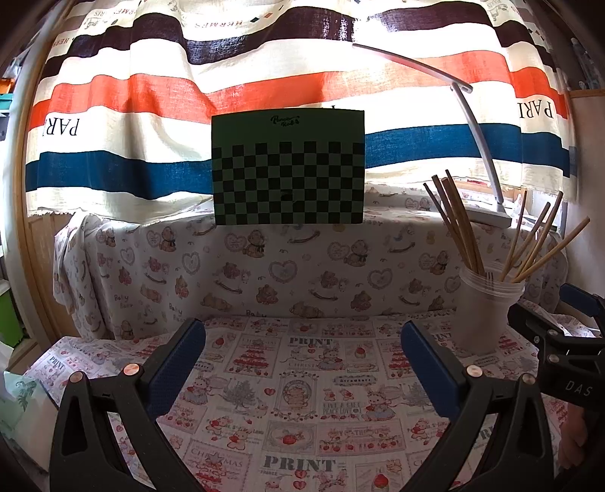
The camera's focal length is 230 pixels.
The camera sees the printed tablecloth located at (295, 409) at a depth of one hundred seventy-eight millimetres.
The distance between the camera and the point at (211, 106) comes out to two hundred seventy-six millimetres.
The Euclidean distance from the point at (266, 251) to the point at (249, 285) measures fifty-five millimetres.
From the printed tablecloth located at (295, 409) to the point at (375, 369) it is one hundred millimetres.
